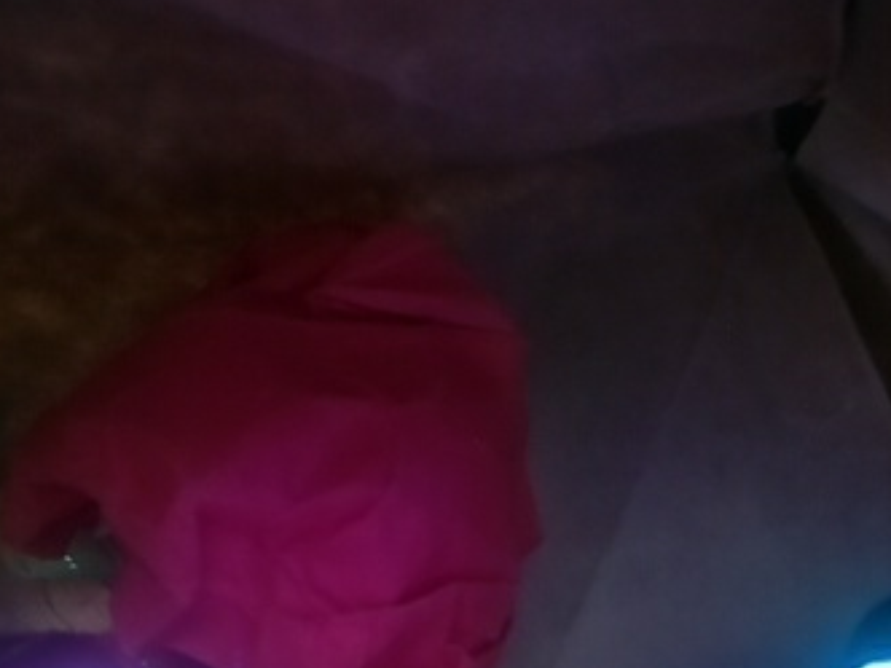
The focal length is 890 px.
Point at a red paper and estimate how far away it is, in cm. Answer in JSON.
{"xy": [299, 460], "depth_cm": 8.3}
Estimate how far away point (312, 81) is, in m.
0.096
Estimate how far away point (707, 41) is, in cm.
9.4
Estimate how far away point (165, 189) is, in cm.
11.0
